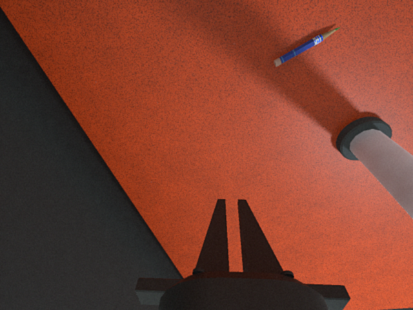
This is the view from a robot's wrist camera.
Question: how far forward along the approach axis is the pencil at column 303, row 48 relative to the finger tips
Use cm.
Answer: 25.2

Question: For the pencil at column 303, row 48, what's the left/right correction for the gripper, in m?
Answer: right: 0.117

